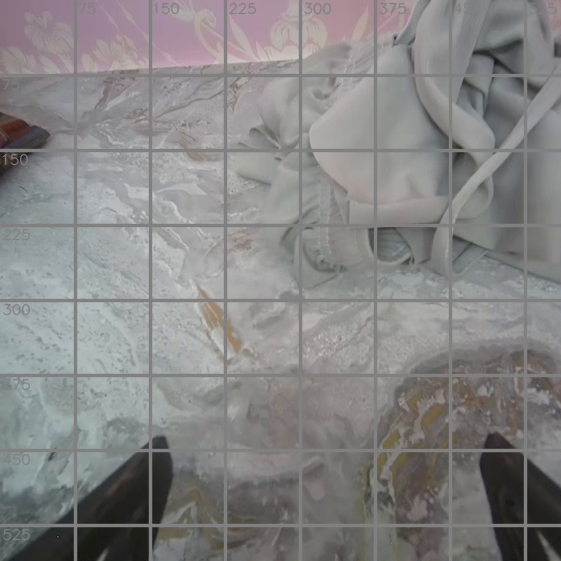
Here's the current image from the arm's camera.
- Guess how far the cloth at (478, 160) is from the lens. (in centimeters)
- 15.2 centimetres
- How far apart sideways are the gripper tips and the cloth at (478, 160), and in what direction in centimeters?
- right 7.7 centimetres
